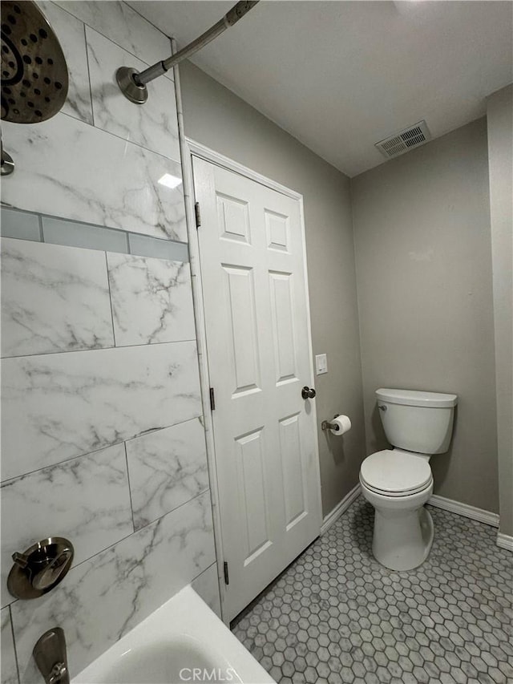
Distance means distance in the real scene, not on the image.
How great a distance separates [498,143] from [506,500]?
1.89 metres

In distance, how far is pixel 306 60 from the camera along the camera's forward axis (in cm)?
119

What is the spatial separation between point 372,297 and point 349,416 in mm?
904

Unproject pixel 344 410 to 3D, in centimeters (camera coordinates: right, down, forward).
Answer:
(62, 48, 199)

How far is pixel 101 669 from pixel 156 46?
6.57 feet

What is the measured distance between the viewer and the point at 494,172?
147 centimetres

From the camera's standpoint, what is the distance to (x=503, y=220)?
145 centimetres

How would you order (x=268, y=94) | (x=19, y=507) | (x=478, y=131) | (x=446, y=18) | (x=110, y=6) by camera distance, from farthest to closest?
1. (x=478, y=131)
2. (x=268, y=94)
3. (x=446, y=18)
4. (x=110, y=6)
5. (x=19, y=507)

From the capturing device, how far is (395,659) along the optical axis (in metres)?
1.08

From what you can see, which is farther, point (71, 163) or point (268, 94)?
point (268, 94)

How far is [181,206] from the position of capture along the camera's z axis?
41.8 inches

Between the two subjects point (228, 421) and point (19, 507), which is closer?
point (19, 507)

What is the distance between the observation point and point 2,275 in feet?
2.26

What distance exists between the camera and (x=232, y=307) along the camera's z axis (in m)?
1.28

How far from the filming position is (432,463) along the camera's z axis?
196 cm

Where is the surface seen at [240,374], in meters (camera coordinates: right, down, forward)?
(-0.08, 0.15, 1.29)

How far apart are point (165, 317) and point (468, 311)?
5.90ft

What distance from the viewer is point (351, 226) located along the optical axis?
2168 mm

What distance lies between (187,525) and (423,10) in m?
2.07

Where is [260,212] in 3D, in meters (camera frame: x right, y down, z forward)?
(0.02, -0.64, 1.41)

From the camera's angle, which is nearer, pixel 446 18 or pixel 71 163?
pixel 71 163

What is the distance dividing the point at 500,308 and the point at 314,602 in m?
1.74

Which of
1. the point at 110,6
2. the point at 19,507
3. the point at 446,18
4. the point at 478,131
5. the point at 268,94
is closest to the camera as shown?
the point at 19,507
